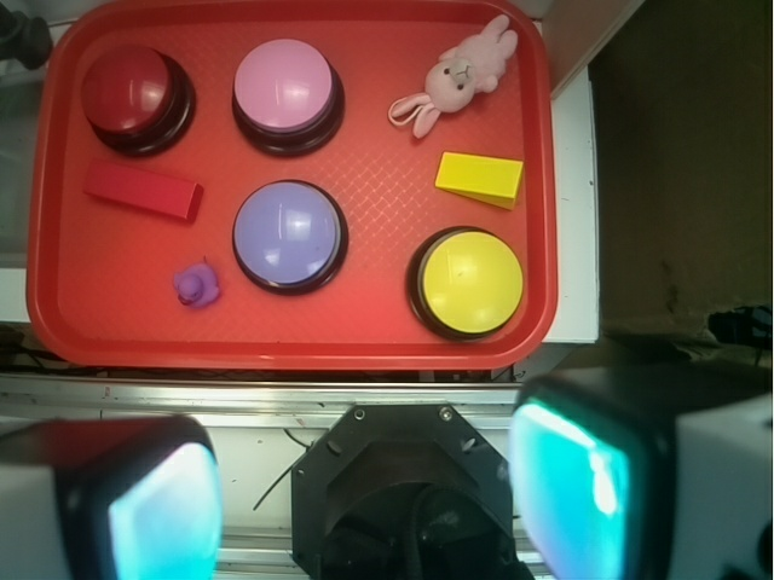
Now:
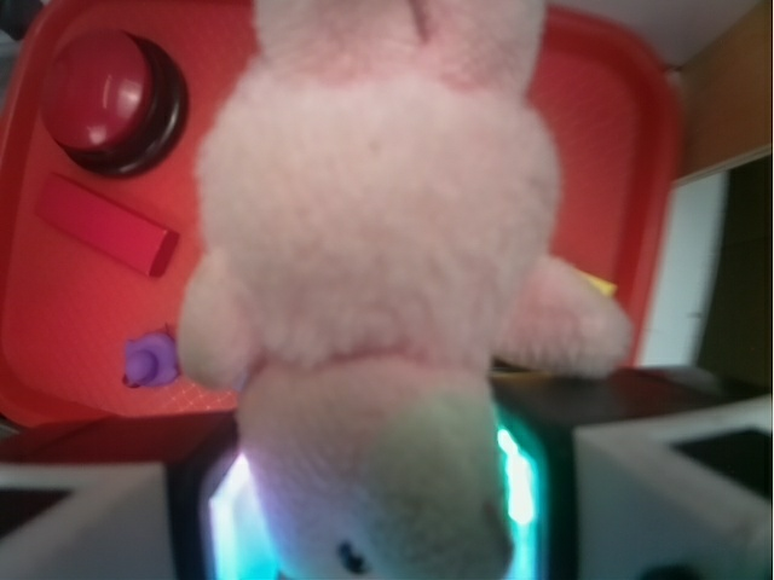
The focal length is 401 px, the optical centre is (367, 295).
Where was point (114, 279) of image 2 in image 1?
[155, 232]
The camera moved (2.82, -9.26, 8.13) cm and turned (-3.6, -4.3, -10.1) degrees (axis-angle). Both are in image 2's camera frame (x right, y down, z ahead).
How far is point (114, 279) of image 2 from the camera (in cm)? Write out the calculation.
Match in image 1: (155, 232)
Lens distortion: too large to triangulate
Depth by eye ≈ 26.1 cm
